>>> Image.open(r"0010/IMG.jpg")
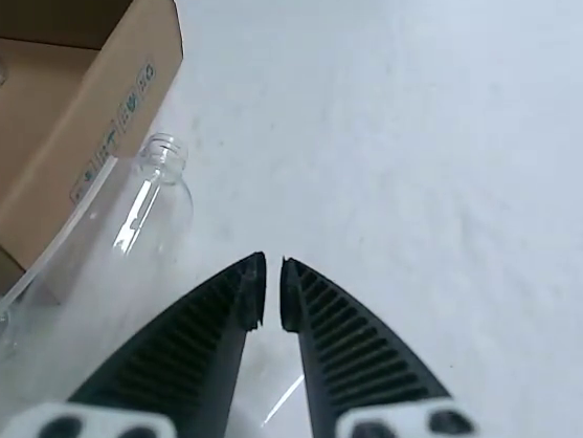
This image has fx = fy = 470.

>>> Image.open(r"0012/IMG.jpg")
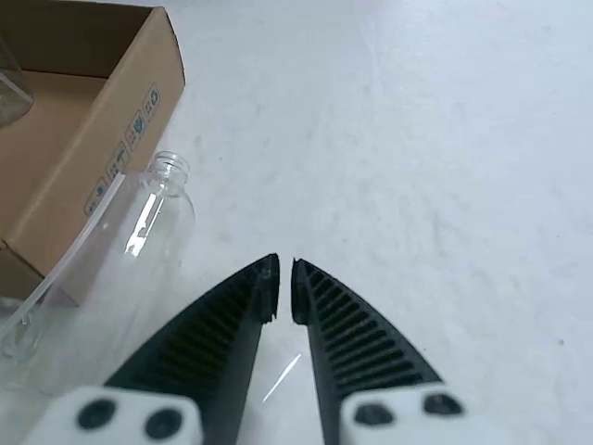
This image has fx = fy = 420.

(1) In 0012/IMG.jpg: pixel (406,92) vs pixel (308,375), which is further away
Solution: pixel (406,92)
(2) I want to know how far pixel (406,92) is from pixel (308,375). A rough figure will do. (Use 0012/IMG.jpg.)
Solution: roughly 18 centimetres
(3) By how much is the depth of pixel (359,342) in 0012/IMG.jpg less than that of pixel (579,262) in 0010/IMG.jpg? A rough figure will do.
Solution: 9 centimetres
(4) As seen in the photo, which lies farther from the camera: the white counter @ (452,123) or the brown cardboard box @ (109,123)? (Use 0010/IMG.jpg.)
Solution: the white counter
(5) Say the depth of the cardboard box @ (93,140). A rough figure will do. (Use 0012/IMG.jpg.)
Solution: roughly 17 centimetres
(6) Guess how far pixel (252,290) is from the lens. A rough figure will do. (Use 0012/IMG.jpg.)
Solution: roughly 12 centimetres
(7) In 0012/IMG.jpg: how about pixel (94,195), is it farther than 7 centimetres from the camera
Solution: yes
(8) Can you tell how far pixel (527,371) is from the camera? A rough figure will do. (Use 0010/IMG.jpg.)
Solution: roughly 16 centimetres
